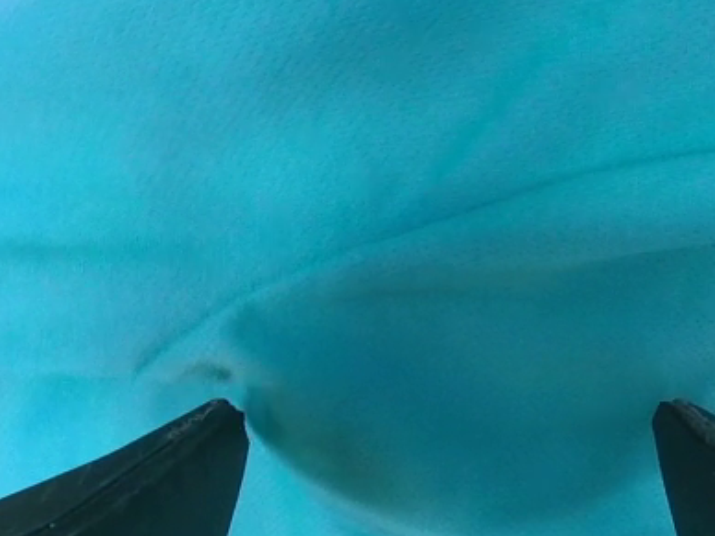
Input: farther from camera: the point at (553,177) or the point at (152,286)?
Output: The point at (152,286)
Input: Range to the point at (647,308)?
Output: About 13 cm
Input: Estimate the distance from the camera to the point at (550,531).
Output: About 15 cm
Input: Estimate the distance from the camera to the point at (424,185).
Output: About 13 cm
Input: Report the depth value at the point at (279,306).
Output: About 14 cm
